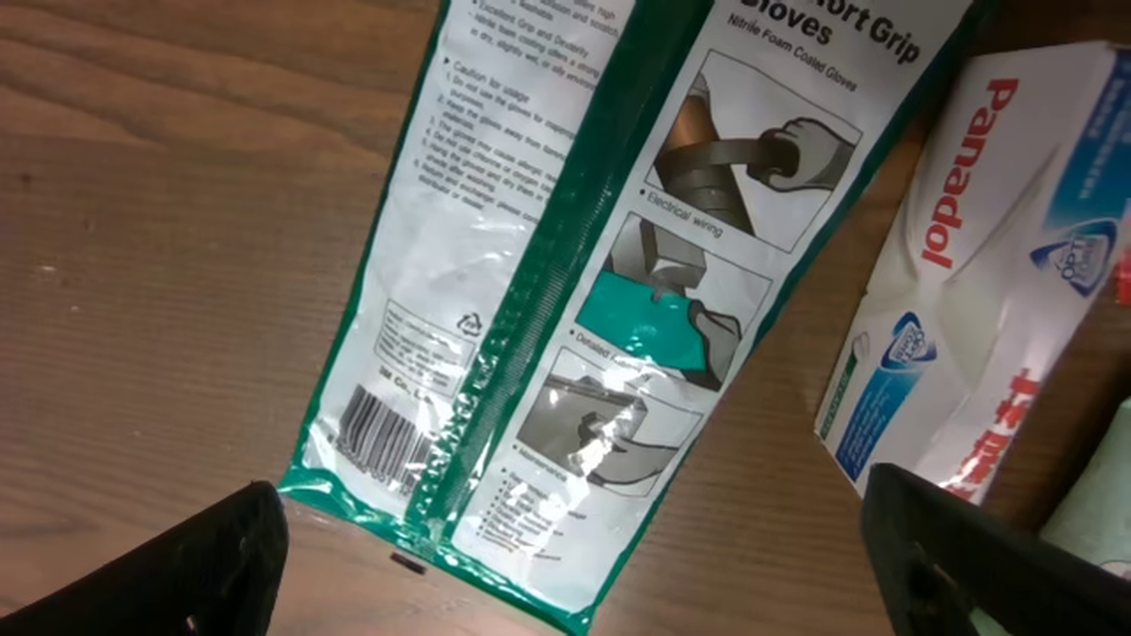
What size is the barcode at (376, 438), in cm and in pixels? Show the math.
Actual span: about 3.6 cm
Edges: (343, 415), (421, 470)
Span in the image = sqrt((421 - 343)^2 + (470 - 415)^2) = 95 px
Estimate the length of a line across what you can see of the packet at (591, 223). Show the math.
Actual span: about 13.0 cm
Edges: (412, 108), (763, 334)
Span in the image = sqrt((763 - 412)^2 + (334 - 108)^2) = 417 px
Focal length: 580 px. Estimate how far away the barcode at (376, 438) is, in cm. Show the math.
Depth = focal length * actual span / span in the image = 580 * 3.6 / 95 = 22.0 cm
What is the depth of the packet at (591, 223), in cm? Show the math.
Depth = focal length * actual span / span in the image = 580 * 13.0 / 417 = 18.1 cm
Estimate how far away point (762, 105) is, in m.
0.15
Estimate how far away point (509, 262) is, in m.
0.18
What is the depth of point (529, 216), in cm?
17.9
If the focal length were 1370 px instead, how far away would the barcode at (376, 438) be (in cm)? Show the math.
Depth = focal length * actual span / span in the image = 1370 * 3.6 / 95 = 51.9 cm
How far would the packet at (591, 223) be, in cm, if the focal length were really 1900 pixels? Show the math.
Depth = focal length * actual span / span in the image = 1900 * 13.0 / 417 = 59.2 cm
